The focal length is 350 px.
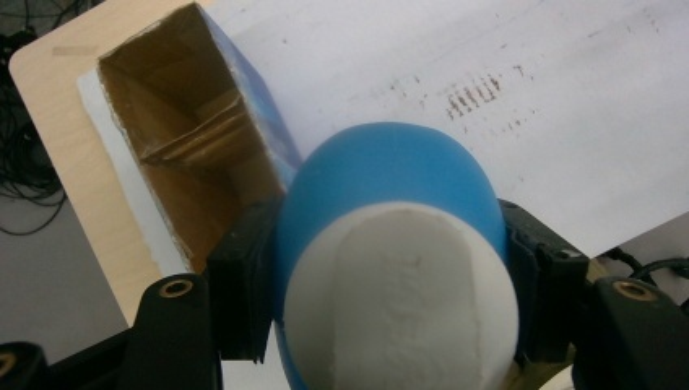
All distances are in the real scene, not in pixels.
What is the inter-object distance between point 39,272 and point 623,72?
1623 millimetres

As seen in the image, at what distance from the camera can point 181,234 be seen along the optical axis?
28.8cm

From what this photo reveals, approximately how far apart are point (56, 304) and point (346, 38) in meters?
1.351

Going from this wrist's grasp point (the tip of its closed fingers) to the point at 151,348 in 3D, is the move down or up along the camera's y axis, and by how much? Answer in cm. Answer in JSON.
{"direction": "down", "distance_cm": 1.8}

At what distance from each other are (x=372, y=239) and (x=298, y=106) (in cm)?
40.4

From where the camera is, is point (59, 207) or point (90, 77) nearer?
point (90, 77)

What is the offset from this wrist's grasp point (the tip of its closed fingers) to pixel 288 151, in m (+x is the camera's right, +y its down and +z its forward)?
(-0.069, -0.053, 0.254)

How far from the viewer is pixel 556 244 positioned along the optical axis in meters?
0.080

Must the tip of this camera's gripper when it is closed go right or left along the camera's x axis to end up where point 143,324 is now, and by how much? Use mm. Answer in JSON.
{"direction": "left", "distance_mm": 45}

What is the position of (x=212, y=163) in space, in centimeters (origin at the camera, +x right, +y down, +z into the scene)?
(-14.5, -3.5, 38.4)

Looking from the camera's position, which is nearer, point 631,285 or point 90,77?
point 631,285

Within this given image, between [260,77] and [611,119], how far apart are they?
427mm

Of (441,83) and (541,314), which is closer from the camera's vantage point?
(541,314)

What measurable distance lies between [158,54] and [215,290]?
328 mm

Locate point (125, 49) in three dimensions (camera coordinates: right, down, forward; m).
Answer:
(-0.188, -0.125, 0.300)

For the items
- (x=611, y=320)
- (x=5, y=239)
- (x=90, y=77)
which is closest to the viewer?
(x=611, y=320)

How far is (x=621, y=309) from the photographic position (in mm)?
64

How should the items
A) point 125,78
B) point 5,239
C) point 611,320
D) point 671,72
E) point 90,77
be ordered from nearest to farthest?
1. point 611,320
2. point 125,78
3. point 671,72
4. point 90,77
5. point 5,239

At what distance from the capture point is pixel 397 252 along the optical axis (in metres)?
0.062

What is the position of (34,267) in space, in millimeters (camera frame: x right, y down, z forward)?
(-1055, 244, 1189)

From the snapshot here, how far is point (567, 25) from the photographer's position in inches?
16.70

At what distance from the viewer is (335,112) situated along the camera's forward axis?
441mm

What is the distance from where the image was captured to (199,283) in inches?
2.88

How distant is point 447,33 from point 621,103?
223 millimetres

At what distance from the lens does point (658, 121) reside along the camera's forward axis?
415 millimetres

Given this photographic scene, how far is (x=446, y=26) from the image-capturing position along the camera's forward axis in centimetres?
43.4

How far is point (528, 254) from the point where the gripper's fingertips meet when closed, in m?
0.047
